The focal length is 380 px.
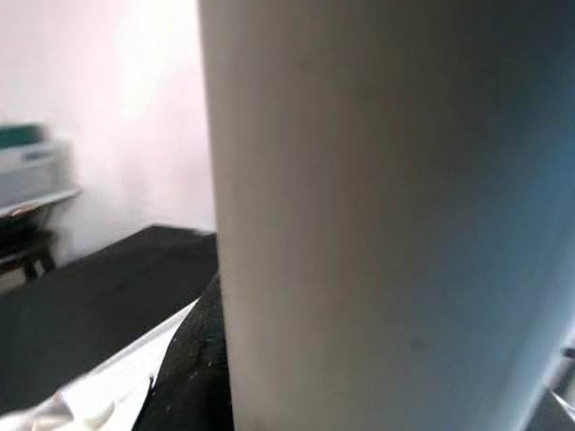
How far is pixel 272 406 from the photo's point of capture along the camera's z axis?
6.4 centimetres

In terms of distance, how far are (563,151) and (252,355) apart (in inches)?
2.06

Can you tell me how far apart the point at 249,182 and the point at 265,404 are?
0.127ft

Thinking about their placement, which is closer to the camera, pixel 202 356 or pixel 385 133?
pixel 385 133

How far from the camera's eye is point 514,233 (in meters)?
0.047

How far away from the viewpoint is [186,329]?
0.073 meters

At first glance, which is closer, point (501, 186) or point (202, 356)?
point (501, 186)

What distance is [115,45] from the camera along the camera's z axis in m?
0.781

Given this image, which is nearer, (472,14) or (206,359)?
(472,14)

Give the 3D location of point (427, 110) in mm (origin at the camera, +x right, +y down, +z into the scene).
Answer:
(16, -12, 42)

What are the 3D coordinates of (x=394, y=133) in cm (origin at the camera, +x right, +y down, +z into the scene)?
(1.2, -0.9, 4.3)

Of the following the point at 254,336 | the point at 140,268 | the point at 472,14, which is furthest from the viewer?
the point at 140,268

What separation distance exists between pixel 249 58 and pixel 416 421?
61 millimetres

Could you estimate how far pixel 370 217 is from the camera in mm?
46

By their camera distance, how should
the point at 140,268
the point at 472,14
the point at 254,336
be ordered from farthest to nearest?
the point at 140,268 > the point at 254,336 > the point at 472,14

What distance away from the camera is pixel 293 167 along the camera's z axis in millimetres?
47

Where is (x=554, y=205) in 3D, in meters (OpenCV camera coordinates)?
(0.033, -0.001, 0.046)

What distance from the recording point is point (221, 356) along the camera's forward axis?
6.9 centimetres

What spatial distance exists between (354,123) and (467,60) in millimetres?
14

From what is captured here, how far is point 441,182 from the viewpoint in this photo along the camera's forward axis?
0.145 ft

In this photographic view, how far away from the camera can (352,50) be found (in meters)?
0.042
